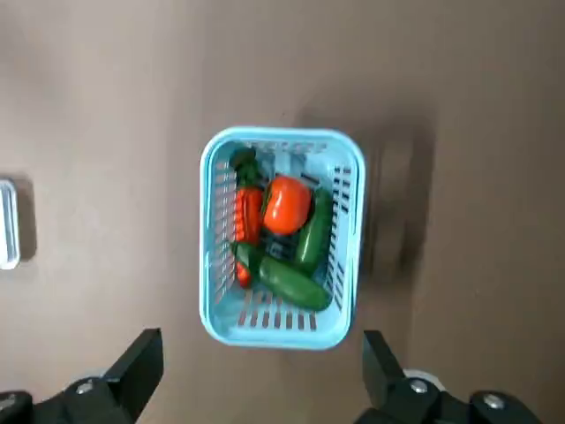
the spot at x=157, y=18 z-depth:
0.52 m
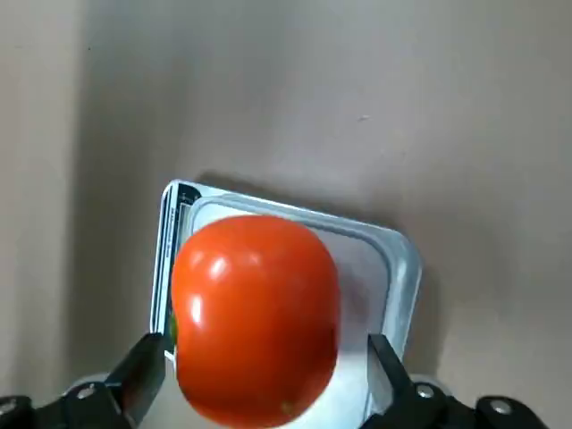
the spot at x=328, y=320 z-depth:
0.14 m
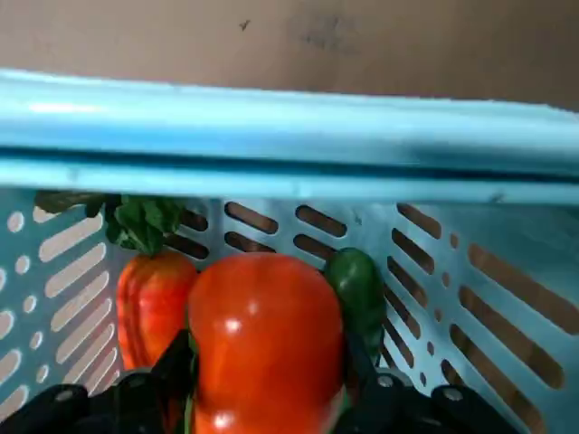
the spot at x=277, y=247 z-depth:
0.21 m
